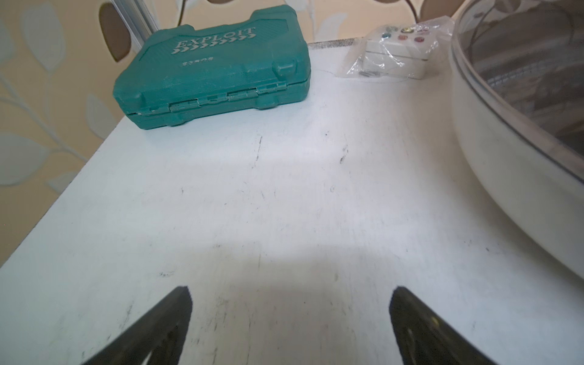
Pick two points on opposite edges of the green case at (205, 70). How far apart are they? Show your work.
Physical span ~ 23.5 cm
Edges: (113, 89), (307, 50)
Span in pixels = sqrt((307 - 113)**2 + (89 - 50)**2) = 198 px
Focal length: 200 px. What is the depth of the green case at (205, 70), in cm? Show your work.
Depth = focal length * physical span / span in pixels = 200 * 23.5 / 198 = 23.7 cm
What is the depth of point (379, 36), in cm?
27.9
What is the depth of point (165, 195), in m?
0.212
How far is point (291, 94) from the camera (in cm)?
26.0
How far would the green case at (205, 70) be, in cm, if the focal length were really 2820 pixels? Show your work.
Depth = focal length * physical span / span in pixels = 2820 * 23.5 / 198 = 334.7 cm
